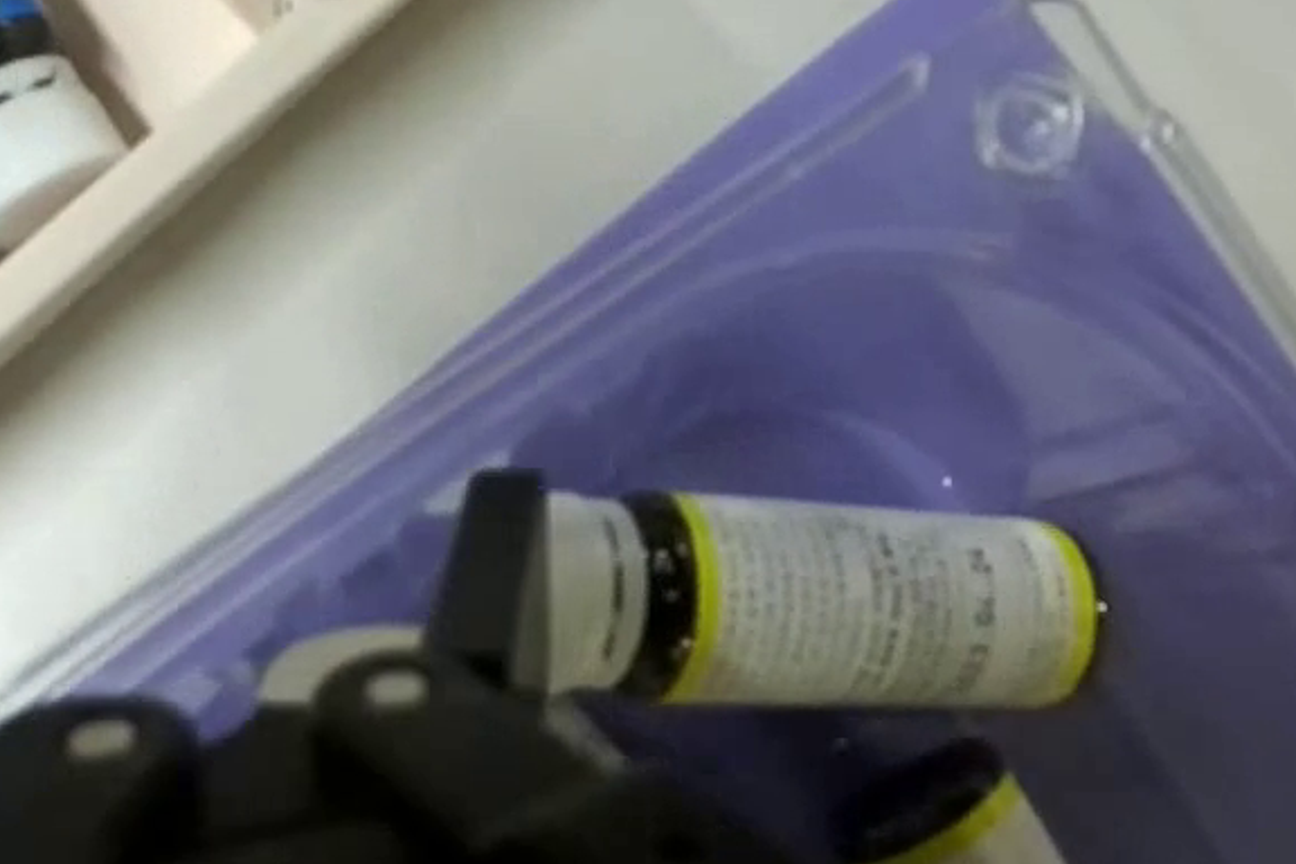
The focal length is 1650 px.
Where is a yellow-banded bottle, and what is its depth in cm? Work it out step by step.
Pixel: (885, 601)
Edge pixels: (822, 708), (827, 506)
Apparent size = √((827 - 822)² + (708 - 506)²) = 202 px
True size ≈ 2.3 cm
Depth = focal length · true size / apparent size = 1650 · 2.3 / 202 = 18.8 cm
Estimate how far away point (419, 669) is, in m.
0.117
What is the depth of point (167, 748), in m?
0.106
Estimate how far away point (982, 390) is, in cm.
22.9
